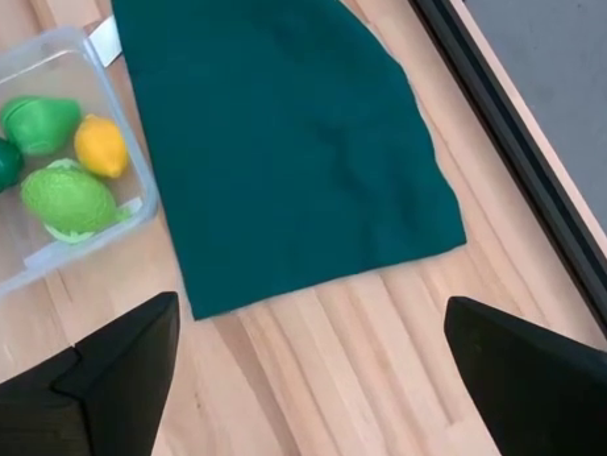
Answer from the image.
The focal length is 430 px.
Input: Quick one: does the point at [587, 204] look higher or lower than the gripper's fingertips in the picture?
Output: higher
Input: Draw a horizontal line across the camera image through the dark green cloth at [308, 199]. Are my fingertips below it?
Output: yep
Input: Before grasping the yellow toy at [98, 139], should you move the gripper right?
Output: nope
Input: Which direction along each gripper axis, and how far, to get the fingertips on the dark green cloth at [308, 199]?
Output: 2.2 centimetres to the right, 3.8 centimetres down and 24.7 centimetres forward
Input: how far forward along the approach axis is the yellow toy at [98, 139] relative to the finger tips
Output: 24.3 centimetres
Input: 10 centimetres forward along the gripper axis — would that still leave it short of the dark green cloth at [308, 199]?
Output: yep
